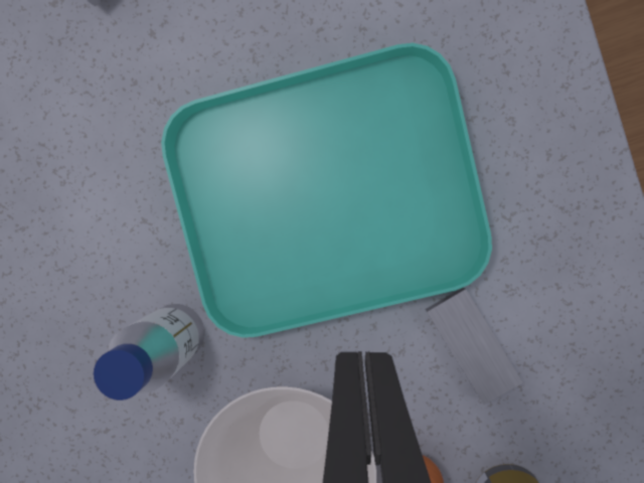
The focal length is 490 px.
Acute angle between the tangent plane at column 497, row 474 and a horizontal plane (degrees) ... 90 degrees
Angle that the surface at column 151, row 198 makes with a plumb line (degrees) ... 90 degrees
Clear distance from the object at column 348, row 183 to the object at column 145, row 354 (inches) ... 0.6 inches
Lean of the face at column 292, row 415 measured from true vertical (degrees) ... 90 degrees
